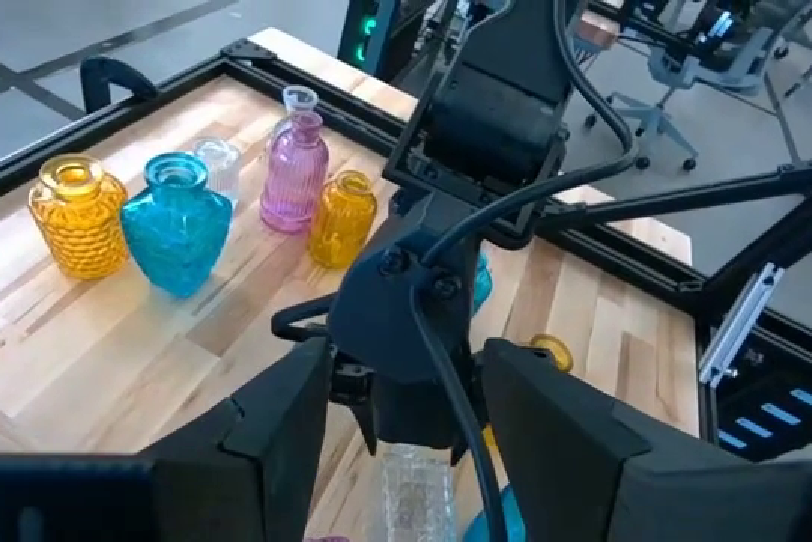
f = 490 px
1. With the camera turned upside down around its lens axis, which side of the tall pink ribbed vase at [299, 151] would the teal vase at [176, 217] be on, right or left?
1: left
2: right
2
2. To find the amber-yellow vase at [75, 196] in the image after spotting the tall pink ribbed vase at [299, 151], should I look right or left?
1: left
2: right
1
